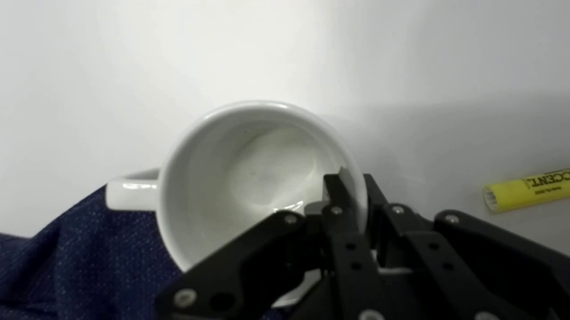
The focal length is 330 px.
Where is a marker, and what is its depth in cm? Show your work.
Pixel: (530, 190)
Endpoints: (525, 177), (531, 206)
Size in the image = √((531 - 525)² + (206 - 177)²) = 30 px
Actual size ≈ 1.9 cm
Depth = focal length · actual size / size in the image = 330 · 1.9 / 30 = 20.9 cm
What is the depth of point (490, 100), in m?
0.215
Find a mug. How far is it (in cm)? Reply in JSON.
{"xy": [267, 165], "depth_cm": 21.8}
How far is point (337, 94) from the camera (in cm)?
22.0
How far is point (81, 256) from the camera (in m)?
0.204
